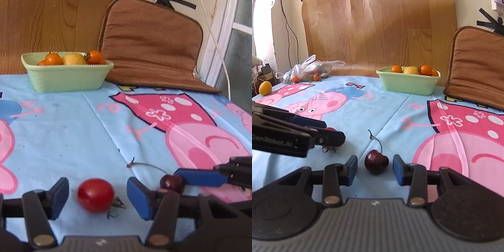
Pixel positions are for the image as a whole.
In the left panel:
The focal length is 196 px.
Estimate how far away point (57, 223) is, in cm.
14.5
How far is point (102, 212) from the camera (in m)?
0.16
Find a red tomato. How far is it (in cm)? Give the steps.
Position in the image: (95, 194)
Opposite edges: (78, 188), (112, 202)
Size in the image = √((112 − 78)² + (202 − 188)²) = 37 px
Real size ≈ 3.0 cm
Depth = focal length × real size ÷ size in the image = 196 × 3.0 ÷ 37 = 15.9 cm
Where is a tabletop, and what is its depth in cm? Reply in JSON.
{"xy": [57, 134], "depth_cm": 24.0}
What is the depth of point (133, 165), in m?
0.21
